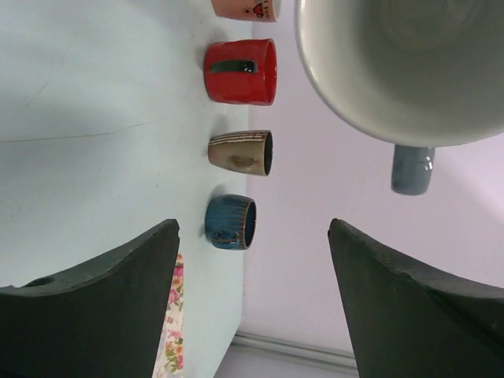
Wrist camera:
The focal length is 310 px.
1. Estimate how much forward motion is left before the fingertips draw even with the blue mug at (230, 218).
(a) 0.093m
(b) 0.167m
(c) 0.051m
(b) 0.167m
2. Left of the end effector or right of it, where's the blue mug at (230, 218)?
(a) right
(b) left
(b) left
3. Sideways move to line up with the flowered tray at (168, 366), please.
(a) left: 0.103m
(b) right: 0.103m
(a) left: 0.103m
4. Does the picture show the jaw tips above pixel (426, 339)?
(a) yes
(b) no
(a) yes
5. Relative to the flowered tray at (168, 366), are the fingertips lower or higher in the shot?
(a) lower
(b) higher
(b) higher
